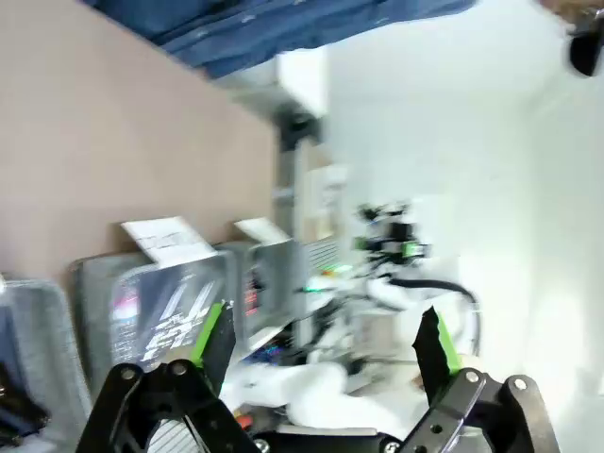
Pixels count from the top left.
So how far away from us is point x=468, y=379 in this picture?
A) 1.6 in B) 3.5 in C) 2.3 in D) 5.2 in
B
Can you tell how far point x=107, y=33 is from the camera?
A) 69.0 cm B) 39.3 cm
B
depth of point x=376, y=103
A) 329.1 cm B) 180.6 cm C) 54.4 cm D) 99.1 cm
A
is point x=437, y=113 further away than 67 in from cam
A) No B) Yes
B
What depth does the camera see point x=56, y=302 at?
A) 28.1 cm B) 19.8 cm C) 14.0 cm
A
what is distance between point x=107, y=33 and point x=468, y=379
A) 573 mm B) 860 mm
A
